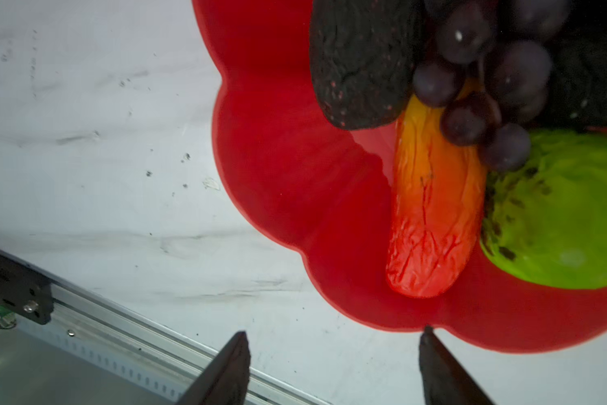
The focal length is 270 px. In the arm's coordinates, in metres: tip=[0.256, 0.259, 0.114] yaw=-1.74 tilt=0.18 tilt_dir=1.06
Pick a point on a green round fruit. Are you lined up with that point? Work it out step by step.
Green round fruit: pixel (584, 220)
Spot straight below the gripper: (357, 233)
Gap right in the image ≈ 0.085 m
Gap up in the image ≈ 0.039 m
Image right, in the arm's axes = (cos(yaw), sin(yaw)) = (cos(-1.74), sin(-1.74)) = (-0.168, -0.986)
Image up, in the arm's axes = (-sin(yaw), cos(yaw)) = (0.986, -0.168)
Move = gap right × image right + gap up × image up = 0.085 × (-0.168, -0.986) + 0.039 × (0.986, -0.168) = (0.024, -0.090) m
Goal = tip + move = (0.256, 0.259) + (0.024, -0.090) = (0.280, 0.169) m
Distance to move = √(0.024² + (-0.090)²) = 0.093 m
Lined up (within 0.02 m)? 0.093 ≥ 0.02, so no
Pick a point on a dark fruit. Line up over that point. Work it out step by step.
Dark fruit: pixel (438, 78)
Spot straight below the gripper: (357, 233)
Gap right in the image ≈ 0.030 m
Gap up in the image ≈ 0.082 m
Image right, in the arm's axes = (cos(yaw), sin(yaw)) = (cos(-1.74), sin(-1.74)) = (-0.168, -0.986)
Image up, in the arm's axes = (-sin(yaw), cos(yaw)) = (0.986, -0.168)
Move = gap right × image right + gap up × image up = 0.030 × (-0.168, -0.986) + 0.082 × (0.986, -0.168) = (0.076, -0.043) m
Goal = tip + move = (0.256, 0.259) + (0.076, -0.043) = (0.332, 0.216) m
Distance to move = √(0.076² + (-0.043)²) = 0.087 m
Lined up before moving (within 0.02 m)? 0.087 ≥ 0.02, so no
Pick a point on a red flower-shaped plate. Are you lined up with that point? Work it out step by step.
Red flower-shaped plate: pixel (305, 183)
Spot straight below the gripper: (357, 233)
Gap right in the image ≈ -0.031 m
Gap up in the image ≈ 0.028 m
Image right, in the arm's axes = (cos(yaw), sin(yaw)) = (cos(-1.74), sin(-1.74)) = (-0.168, -0.986)
Image up, in the arm's axes = (-sin(yaw), cos(yaw)) = (0.986, -0.168)
Move = gap right × image right + gap up × image up = -0.031 × (-0.168, -0.986) + 0.028 × (0.986, -0.168) = (0.033, 0.026) m
Goal = tip + move = (0.256, 0.259) + (0.033, 0.026) = (0.289, 0.285) m
Distance to move = √(0.033² + 0.026²) = 0.042 m
Lined up (within 0.02 m)? 0.042 ≥ 0.02, so no
